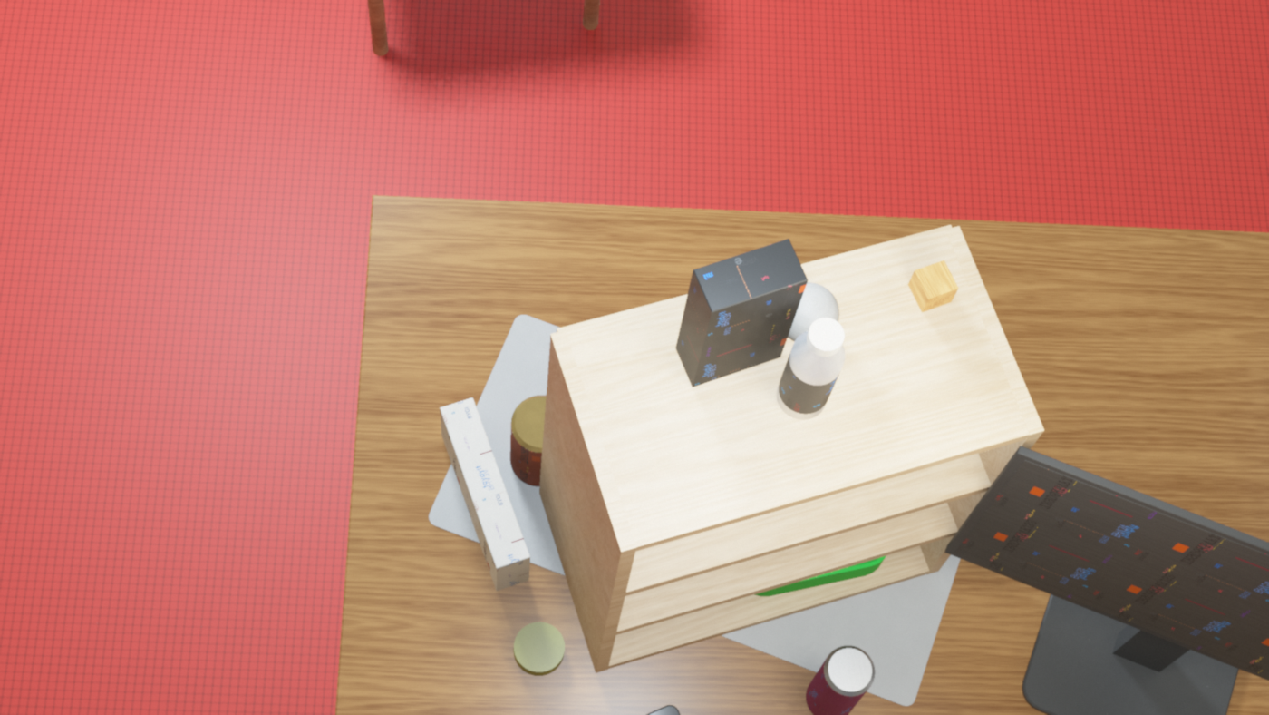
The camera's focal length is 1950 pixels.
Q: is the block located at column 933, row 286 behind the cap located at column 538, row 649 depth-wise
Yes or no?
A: no
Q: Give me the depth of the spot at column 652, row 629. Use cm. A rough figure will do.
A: approximately 212 cm
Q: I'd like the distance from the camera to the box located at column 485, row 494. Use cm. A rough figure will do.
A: approximately 209 cm
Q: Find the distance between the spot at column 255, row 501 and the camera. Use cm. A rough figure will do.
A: approximately 313 cm
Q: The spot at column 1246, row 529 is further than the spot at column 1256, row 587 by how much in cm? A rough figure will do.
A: approximately 41 cm
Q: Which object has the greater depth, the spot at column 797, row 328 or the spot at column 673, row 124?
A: the spot at column 673, row 124
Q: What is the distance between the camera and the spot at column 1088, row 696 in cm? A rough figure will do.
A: approximately 213 cm
